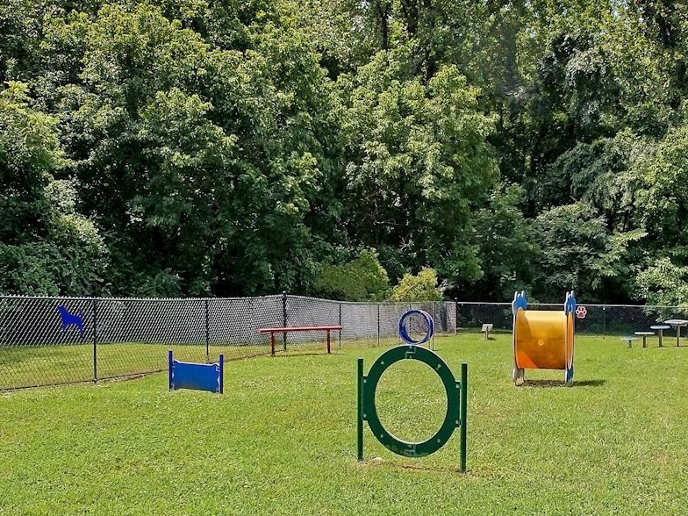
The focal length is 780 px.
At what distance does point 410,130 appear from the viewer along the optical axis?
101ft

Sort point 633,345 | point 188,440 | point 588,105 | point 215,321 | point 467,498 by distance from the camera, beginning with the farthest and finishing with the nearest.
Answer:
point 588,105 → point 633,345 → point 215,321 → point 188,440 → point 467,498

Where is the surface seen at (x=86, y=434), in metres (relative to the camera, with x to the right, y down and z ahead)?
(-2.96, 2.07, 9.48)

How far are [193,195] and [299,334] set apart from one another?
24.1 feet

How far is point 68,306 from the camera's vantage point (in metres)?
15.7

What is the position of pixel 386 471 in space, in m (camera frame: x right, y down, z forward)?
(0.43, 2.06, 7.46)

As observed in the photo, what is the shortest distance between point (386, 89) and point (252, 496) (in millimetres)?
26776

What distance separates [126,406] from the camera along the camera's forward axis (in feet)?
37.4

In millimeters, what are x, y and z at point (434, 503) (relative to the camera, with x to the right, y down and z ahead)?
(774, 2041, 6392)

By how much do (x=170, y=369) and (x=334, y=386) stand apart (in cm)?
263

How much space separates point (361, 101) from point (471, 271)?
27.0 ft

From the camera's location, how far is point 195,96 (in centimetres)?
2431

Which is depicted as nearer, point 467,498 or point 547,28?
point 467,498

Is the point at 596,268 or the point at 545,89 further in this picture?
the point at 545,89

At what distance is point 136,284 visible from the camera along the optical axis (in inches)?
1029

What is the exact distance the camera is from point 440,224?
32063 millimetres

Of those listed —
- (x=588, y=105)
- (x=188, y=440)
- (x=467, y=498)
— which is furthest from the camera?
(x=588, y=105)

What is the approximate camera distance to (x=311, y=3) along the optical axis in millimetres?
36239

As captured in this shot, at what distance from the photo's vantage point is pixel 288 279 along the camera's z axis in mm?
27565

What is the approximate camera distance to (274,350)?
1860 cm

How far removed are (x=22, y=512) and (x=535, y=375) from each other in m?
10.4

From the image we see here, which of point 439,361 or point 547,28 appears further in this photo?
point 547,28

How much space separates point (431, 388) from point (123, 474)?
631 cm
